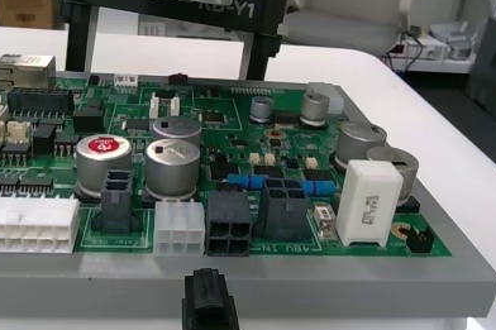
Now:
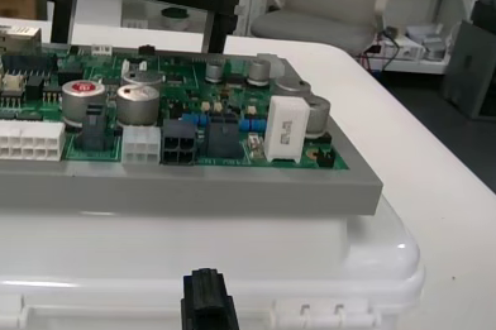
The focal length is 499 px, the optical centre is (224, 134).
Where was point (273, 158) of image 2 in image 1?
[351, 241]
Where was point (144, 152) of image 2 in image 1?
[184, 241]
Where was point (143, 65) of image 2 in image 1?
[175, 101]
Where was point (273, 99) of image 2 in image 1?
[353, 164]
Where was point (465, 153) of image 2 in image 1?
[494, 157]
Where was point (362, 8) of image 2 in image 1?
[386, 7]
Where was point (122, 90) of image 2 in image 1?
[152, 147]
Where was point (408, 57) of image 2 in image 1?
[432, 57]
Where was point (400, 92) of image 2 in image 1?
[424, 93]
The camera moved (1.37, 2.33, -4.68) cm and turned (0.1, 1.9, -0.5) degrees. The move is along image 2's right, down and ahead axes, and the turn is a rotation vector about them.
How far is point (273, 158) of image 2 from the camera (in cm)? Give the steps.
Match in image 1: (351, 241)
Lens distortion: small
Without the rotation = (351, 241) rotated by (-0.1, -1.9, 0.5) degrees = (333, 242)
Disparity in y = 242 - 158 = 84 px
Pixels from centre = 242 - 134 = 108 px
Depth = (focal length * move down - pixels from centre * move ahead) / disparity = (499 * 2.33 - 108 * (-4.68)) / 84 = (1162.67 - (-505.44)) / 84 = 1668.11 / 84 = 19.9 cm
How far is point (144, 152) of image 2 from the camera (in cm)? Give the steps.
Match in image 1: (184, 241)
Lens distortion: small
Without the rotation = (184, 241) rotated by (-0.1, -1.9, 0.5) degrees = (166, 242)
Disparity in y = 242 - 152 = 90 px
Pixels from centre = 242 - 134 = 108 px
Depth = (focal length * move down - pixels from centre * move ahead) / disparity = (499 * 2.33 - 108 * (-4.68)) / 90 = (1162.67 - (-505.44)) / 90 = 1668.11 / 90 = 18.5 cm
